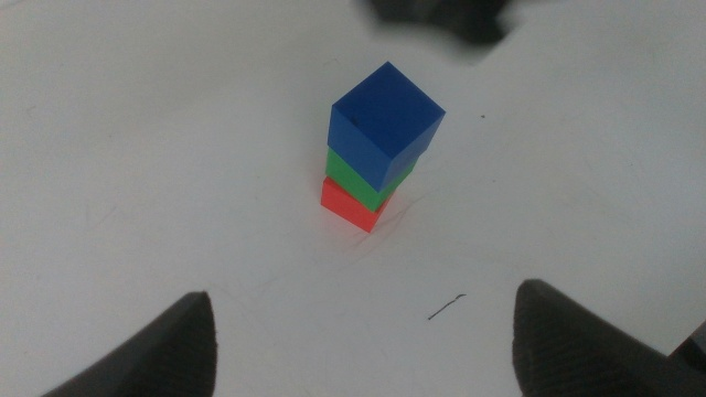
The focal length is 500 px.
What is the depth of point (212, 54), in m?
0.51
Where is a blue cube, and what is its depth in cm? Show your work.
Position in the image: (386, 116)
Edges: (346, 162), (416, 87)
Size in pixels = √((416 - 346)² + (162 - 87)²) = 103 px
Physical size ≈ 6.7 cm
Depth = focal length · physical size / size in pixels = 500 · 6.7 / 103 = 32.5 cm
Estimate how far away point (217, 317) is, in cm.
39.6
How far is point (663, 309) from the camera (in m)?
0.43
